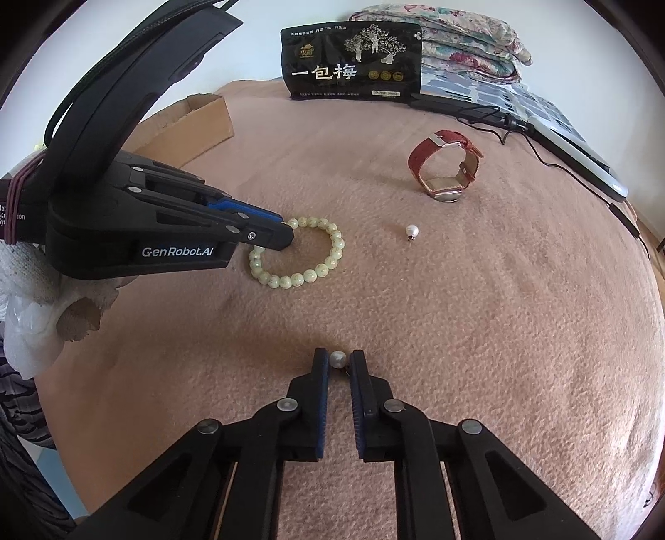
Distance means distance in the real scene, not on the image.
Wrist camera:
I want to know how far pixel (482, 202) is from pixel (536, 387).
They're about 15.3 centimetres apart.
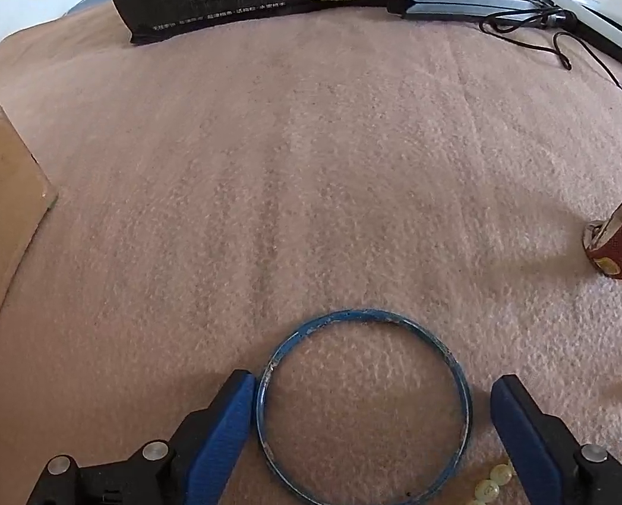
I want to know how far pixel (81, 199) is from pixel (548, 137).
They're about 25.5 centimetres apart.
